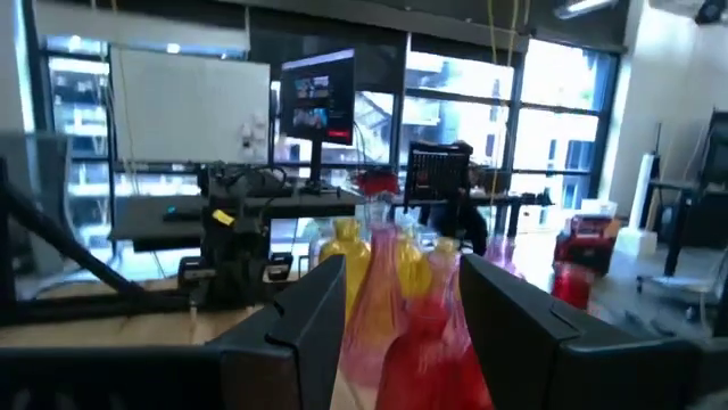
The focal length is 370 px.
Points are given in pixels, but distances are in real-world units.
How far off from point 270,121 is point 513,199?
225.8cm

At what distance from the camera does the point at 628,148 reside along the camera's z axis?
4831 millimetres

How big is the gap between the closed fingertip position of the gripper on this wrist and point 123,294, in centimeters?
78.1

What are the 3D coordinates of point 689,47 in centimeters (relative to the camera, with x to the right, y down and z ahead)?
(392.8, -195.8, 451.8)

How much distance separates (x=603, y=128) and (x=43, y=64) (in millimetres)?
6241

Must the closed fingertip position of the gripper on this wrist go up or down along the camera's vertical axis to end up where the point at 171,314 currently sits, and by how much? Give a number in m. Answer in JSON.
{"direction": "down", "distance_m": 0.195}

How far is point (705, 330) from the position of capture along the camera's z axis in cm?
252.5

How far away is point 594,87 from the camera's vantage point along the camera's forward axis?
201.04 inches

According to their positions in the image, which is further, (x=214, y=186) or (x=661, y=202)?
(x=661, y=202)

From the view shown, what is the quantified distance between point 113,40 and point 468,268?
395.3 centimetres

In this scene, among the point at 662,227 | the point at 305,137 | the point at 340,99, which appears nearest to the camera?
the point at 340,99

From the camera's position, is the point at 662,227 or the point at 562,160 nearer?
the point at 662,227

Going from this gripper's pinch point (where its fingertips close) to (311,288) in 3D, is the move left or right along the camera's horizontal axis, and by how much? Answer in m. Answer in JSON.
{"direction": "left", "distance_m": 0.024}

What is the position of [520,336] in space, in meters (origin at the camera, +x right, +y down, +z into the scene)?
(0.029, 0.026, 0.072)

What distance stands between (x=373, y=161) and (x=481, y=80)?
1756mm

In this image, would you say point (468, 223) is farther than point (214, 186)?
Yes

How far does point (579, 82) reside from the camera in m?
5.017

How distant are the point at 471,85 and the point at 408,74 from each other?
33.75 inches

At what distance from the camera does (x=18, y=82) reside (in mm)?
2772

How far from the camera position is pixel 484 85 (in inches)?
183.93

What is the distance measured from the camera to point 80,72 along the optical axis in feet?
9.738

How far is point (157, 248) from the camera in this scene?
1.047 metres

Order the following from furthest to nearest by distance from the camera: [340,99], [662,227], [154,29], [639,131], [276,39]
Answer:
[639,131] > [662,227] > [276,39] > [154,29] > [340,99]

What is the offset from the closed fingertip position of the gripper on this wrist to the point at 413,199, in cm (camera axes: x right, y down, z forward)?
(30.1, -6.4, 263.2)

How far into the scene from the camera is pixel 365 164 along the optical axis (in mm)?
4310

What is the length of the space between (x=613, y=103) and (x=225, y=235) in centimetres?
582.8

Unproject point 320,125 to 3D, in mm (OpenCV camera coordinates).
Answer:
(-199, -312, 1440)
